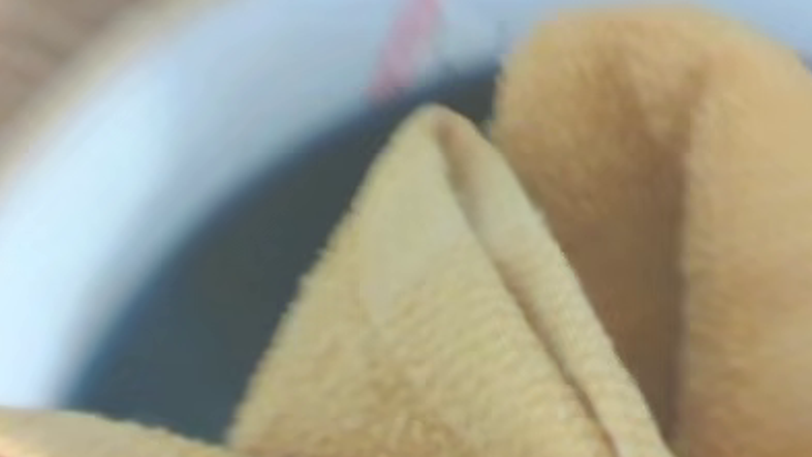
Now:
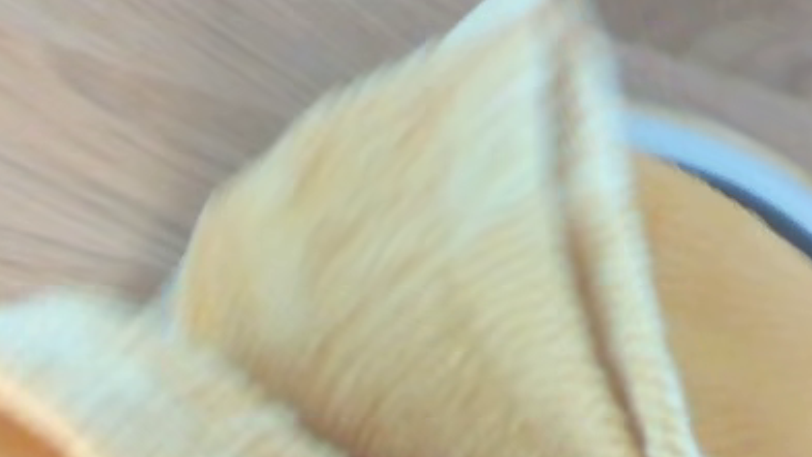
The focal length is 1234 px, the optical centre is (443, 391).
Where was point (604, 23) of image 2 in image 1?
out of view
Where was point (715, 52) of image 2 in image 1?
out of view
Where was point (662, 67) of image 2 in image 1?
out of view
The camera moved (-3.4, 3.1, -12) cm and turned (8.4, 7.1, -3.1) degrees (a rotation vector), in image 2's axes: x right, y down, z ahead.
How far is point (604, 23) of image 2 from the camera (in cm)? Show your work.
Match in image 1: out of view, so can't triangulate
Depth ≈ 35.7 cm
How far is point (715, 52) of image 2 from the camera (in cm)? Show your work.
Match in image 1: out of view, so can't triangulate
Depth ≈ 36.3 cm
